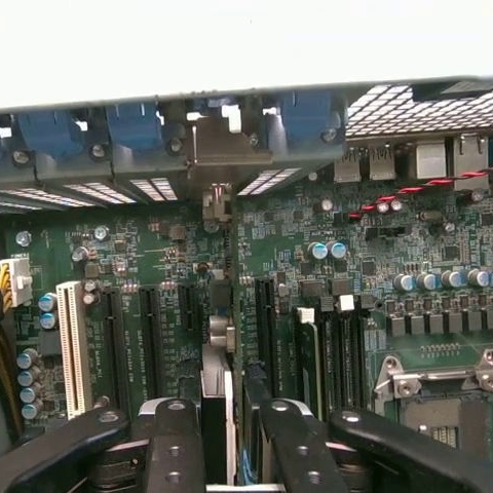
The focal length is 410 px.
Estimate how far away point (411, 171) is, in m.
0.20
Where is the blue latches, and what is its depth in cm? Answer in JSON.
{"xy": [136, 127], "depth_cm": 9.5}
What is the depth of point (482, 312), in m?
0.22
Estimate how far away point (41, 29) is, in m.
0.07
